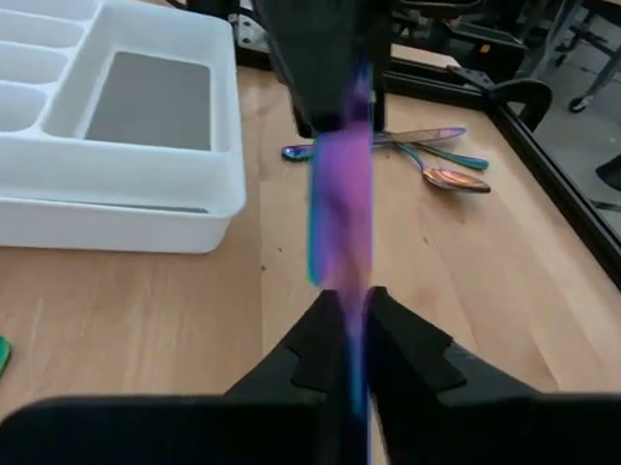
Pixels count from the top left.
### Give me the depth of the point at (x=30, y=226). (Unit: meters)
approximately 0.227 m

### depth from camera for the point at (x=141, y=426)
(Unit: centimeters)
approximately 3.5 cm

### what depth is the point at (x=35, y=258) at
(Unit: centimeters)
approximately 23.7 cm

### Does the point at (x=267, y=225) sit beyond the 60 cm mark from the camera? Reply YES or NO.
NO

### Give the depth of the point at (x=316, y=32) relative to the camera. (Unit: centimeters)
approximately 14.9 cm

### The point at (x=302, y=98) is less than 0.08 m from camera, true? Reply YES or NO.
NO

